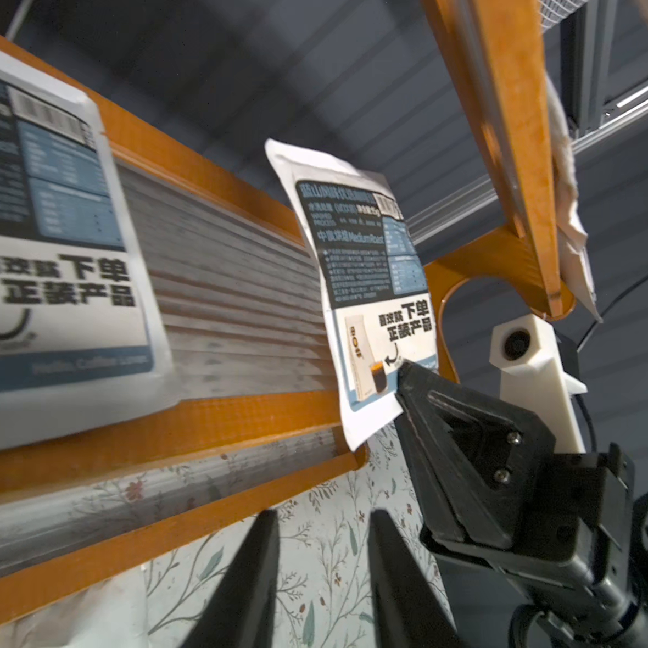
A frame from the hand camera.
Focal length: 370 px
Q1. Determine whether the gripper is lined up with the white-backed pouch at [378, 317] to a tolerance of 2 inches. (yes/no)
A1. Yes.

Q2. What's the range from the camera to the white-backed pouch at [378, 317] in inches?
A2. Around 6.6 inches.

